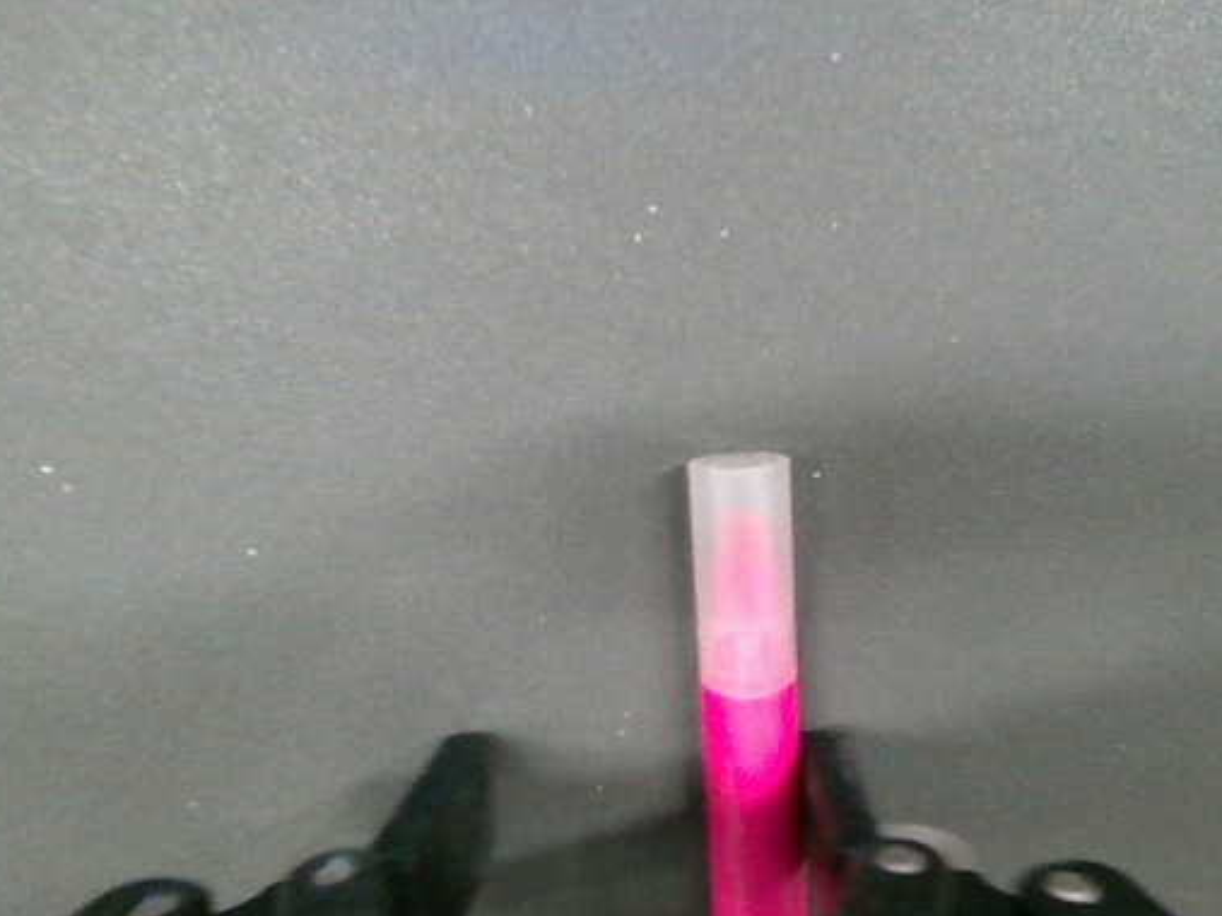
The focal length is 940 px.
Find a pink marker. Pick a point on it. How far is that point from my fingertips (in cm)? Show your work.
Where the fingertips would meet: pixel (650, 821), depth ~ 16.4 cm
Pink marker: pixel (741, 492), depth ~ 14.0 cm
Forward = object depth - fingertip depth = 14.0 - 16.4 = -2.4 cm
Right of the fingertips ~ 1.5 cm
Down from the fingertips ~ -5.9 cm
Distance = sqrt(forward**2 + right**2 + down**2) = sqrt((-2.4)**2 + 1.5**2 + (-5.9)**2) = 6.5 cm
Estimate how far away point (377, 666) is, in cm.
14.9
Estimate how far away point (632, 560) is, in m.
0.147
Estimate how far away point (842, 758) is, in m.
0.147
